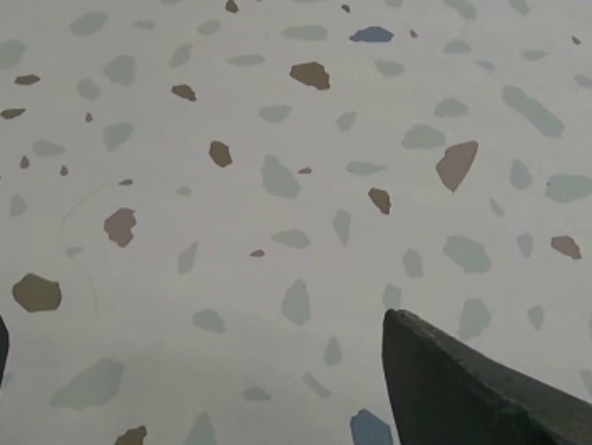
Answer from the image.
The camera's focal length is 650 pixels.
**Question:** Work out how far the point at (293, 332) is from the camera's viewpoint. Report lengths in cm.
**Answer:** 22 centimetres.

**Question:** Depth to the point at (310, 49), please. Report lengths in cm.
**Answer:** 30 centimetres.

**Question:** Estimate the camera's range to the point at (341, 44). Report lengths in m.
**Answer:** 0.30 metres.

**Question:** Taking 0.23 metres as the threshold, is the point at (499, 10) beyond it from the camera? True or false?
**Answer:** True.

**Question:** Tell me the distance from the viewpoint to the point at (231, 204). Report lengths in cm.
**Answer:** 25 centimetres.

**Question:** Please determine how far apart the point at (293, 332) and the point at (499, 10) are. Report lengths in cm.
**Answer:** 19 centimetres.

